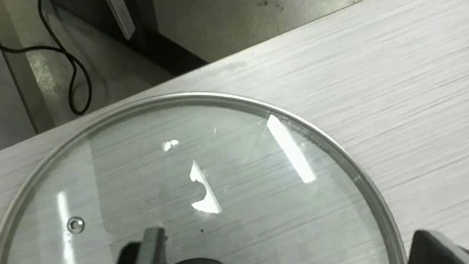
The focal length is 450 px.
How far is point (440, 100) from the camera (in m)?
0.278
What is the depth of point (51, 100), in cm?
120.2
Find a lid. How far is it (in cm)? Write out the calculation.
Pixel: (207, 166)
Opposite edges: (3, 221), (393, 220)
Span in the image = sqrt((393 - 3)^2 + (221 - 220)^2) = 390 px
Actual span ≈ 23.7 cm
Depth = focal length * actual span / span in the image = 450 * 23.7 / 390 = 27.3 cm
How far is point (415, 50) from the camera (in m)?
0.277
